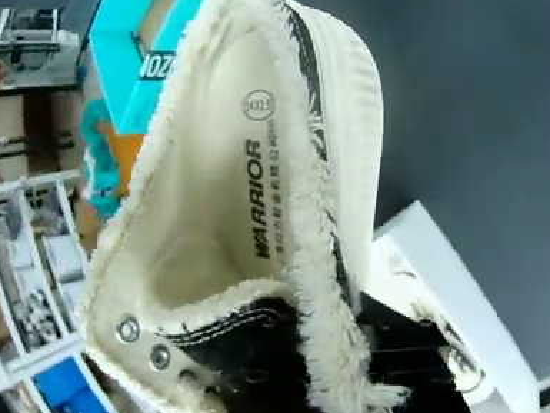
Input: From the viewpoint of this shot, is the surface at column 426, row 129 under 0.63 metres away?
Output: yes
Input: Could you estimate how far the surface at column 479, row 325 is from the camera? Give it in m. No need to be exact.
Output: 0.25 metres
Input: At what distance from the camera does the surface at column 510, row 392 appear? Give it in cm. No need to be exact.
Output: 21 centimetres
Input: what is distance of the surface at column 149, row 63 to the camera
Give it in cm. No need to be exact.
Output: 40 centimetres
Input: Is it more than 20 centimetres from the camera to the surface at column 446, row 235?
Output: yes
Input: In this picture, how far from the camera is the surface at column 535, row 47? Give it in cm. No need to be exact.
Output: 22 centimetres
